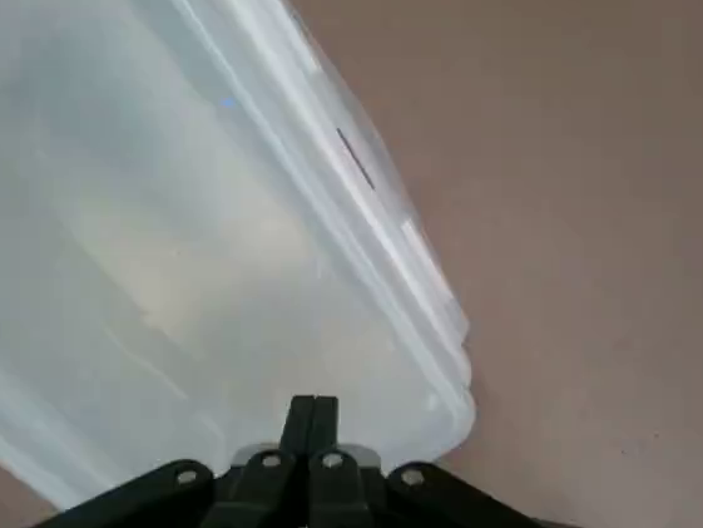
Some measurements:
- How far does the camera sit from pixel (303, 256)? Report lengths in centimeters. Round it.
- Pixel (303, 256) sits about 27 cm away.
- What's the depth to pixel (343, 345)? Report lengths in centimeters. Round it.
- That's 30 cm.
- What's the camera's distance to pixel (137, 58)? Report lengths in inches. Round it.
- Pixel (137, 58) sits about 9 in away.
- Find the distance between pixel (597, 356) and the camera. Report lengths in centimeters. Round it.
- The camera is 34 cm from pixel (597, 356).
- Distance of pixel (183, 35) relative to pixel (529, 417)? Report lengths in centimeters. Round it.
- My estimate is 33 cm.
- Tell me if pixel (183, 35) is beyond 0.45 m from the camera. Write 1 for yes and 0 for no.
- 0
